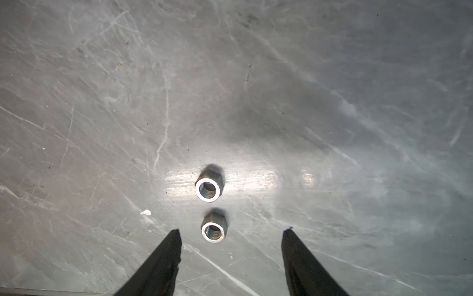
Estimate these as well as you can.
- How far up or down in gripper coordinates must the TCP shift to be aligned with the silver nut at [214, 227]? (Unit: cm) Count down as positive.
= 6.2
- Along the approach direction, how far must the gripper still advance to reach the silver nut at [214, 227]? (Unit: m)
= 0.056
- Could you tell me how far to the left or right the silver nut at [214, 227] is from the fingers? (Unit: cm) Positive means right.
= -1.9
